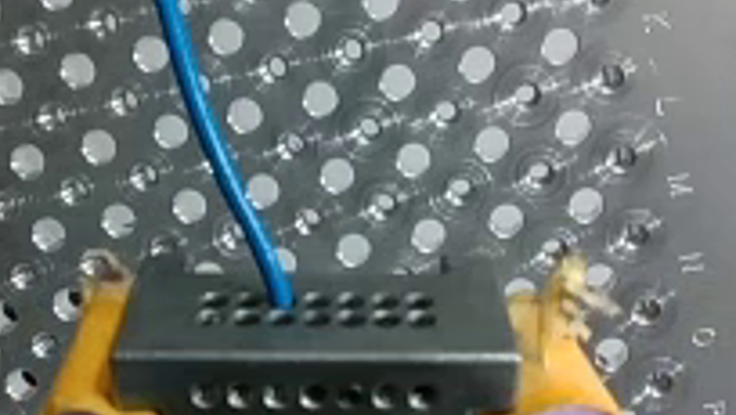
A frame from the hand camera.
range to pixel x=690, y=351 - 0.281 m
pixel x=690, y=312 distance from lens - 0.279 m
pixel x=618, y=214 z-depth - 0.275 m
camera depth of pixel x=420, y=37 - 0.270 m
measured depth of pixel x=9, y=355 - 0.295 m
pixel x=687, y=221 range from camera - 0.274 m
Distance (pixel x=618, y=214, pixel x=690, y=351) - 0.041 m
